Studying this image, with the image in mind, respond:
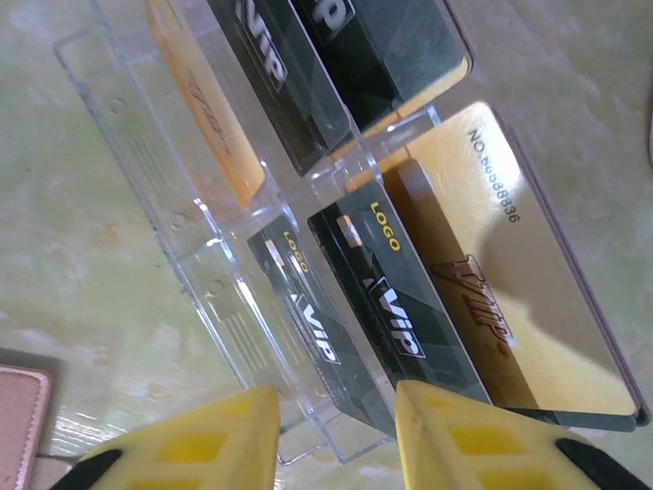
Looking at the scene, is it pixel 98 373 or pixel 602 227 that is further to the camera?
pixel 602 227

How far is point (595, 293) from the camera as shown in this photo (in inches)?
8.83

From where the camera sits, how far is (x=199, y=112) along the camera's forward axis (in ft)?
0.503

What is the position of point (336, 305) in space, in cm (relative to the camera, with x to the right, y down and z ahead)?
(0.2, 2.0, 13.0)

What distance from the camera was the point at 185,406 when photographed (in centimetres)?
19.4

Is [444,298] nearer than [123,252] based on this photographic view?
Yes

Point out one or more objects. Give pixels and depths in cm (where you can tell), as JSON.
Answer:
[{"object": "clear tray", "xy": [194, 235]}, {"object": "gold card", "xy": [531, 306], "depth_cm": 10.4}, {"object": "black card", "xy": [393, 306], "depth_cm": 13.1}]

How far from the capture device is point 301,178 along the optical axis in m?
0.149

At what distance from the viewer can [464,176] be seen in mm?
102

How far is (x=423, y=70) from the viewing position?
0.327ft

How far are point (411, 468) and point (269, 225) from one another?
0.090m

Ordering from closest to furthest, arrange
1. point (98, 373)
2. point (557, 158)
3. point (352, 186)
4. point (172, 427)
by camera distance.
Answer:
point (172, 427) < point (352, 186) < point (98, 373) < point (557, 158)

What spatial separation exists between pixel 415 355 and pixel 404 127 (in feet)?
0.243

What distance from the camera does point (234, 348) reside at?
0.646 ft

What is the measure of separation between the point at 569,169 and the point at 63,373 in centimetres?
28.4

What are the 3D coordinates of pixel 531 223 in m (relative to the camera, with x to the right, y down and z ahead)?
(0.049, -0.005, 0.095)

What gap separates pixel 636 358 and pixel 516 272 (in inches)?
7.44

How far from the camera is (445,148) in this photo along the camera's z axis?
10.3cm
